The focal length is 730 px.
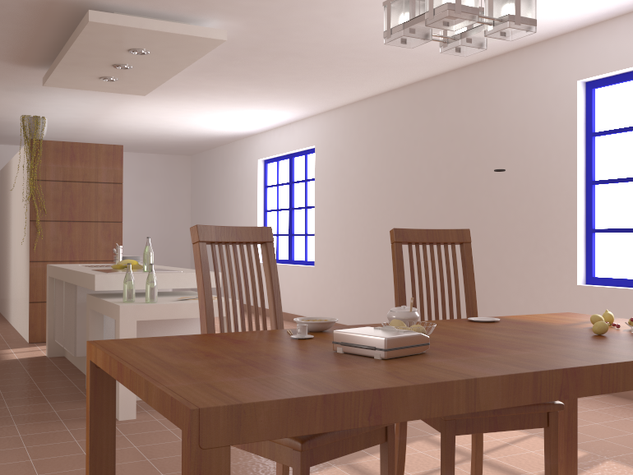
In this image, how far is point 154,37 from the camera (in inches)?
190

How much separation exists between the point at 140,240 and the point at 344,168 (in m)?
5.53

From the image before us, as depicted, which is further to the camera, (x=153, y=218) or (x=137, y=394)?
(x=153, y=218)

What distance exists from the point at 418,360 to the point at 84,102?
7000 millimetres

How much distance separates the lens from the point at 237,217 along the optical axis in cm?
1083

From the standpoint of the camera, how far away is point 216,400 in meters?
1.24

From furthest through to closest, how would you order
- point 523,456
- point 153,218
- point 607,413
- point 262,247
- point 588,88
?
point 153,218 → point 588,88 → point 607,413 → point 523,456 → point 262,247

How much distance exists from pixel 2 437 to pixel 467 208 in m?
3.95

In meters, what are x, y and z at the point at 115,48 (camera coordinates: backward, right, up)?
(-5.13, -1.41, 1.33)

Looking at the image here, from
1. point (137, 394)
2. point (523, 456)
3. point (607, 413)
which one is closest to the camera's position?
point (137, 394)

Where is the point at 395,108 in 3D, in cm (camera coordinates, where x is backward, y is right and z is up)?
(-711, 78, 126)

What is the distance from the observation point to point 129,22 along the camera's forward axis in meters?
4.60

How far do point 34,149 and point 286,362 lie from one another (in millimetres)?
6218

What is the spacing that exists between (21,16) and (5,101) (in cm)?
330

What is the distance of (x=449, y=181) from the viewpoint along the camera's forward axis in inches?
250

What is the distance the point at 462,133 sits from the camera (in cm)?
621

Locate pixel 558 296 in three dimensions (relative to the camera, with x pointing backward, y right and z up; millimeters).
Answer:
(-5236, 1744, -423)

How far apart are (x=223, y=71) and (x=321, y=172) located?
238 cm

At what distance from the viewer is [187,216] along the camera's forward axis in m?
12.8

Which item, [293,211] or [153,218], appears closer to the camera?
[293,211]

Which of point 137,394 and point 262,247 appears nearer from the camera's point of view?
point 137,394

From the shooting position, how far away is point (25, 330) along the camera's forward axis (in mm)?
7454

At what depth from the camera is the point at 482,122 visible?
5972 mm
